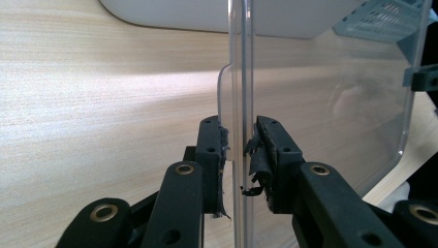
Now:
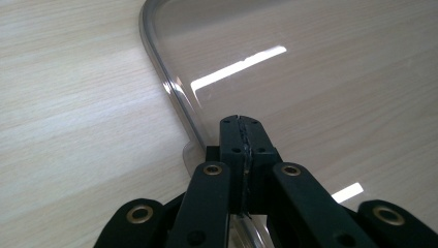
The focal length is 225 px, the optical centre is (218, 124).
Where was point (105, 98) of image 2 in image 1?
[100, 114]
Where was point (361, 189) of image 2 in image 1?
hidden
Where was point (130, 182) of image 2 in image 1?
[114, 188]
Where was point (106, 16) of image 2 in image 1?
[108, 46]
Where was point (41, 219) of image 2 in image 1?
[25, 214]
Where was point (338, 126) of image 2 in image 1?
hidden
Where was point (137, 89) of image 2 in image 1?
[128, 112]
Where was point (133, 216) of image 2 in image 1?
on the gripper
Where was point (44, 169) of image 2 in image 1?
[35, 168]
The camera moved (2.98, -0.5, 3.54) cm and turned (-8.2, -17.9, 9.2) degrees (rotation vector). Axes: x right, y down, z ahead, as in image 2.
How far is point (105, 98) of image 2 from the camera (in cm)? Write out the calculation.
Same point in image 1: (100, 114)
Lens distortion: small
Corrected for the turn = (100, 114) rotated by (8.2, 17.9, -9.2) degrees = (176, 96)
Disparity in x = 176 - 105 = 71 px
Pixels from centre = 176 - 218 = -42 px
Depth = (focal length × move right - pixels from centre × move ahead) / disparity = (225 × 2.98 - (-42) × 3.54) / 71 = (670.5 - (-148.68)) / 71 = 819.18 / 71 = 11.5 cm
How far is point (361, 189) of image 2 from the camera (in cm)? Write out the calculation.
Same point in image 1: hidden, so can't triangulate
Depth by eye ≈ 12.4 cm
